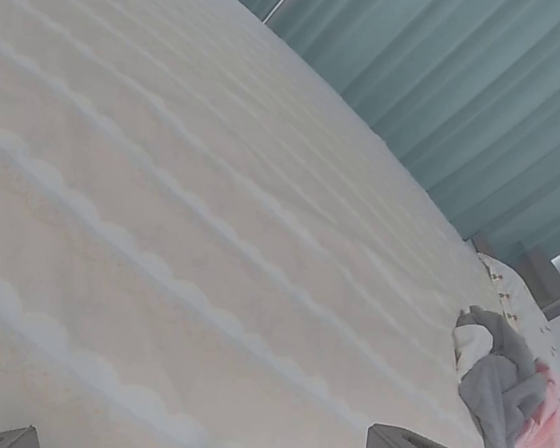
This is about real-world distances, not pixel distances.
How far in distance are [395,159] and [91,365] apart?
3.739 feet

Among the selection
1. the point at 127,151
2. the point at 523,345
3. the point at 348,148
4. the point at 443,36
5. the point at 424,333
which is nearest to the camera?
the point at 127,151

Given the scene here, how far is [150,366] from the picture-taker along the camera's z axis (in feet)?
0.546

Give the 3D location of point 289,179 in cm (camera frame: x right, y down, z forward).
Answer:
(1.2, -5.2, 42.9)

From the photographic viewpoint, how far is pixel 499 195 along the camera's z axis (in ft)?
5.213

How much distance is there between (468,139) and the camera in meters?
1.480

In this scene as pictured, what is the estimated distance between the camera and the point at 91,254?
0.179 metres

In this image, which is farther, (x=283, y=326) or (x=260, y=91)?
(x=260, y=91)

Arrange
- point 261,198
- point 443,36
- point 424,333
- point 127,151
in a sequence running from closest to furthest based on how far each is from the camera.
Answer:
point 127,151
point 261,198
point 424,333
point 443,36

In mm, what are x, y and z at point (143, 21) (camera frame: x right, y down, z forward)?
(-172, -277, 430)

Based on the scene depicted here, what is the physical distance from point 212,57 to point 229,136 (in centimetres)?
21.1

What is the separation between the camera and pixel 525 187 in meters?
1.544

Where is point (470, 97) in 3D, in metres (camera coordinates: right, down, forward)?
(0.782, -0.514, 1.392)

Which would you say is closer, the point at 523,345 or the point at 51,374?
the point at 51,374

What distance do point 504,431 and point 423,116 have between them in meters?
1.282

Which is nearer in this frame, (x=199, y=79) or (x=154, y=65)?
(x=154, y=65)

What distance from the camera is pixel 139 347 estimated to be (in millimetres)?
168

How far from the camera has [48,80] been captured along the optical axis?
0.763ft

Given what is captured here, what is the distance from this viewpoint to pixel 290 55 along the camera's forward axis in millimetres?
1000

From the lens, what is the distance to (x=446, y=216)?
1.689m

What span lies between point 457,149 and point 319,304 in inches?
57.27

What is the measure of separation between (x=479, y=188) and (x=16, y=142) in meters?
1.773

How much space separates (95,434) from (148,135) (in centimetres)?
23.0
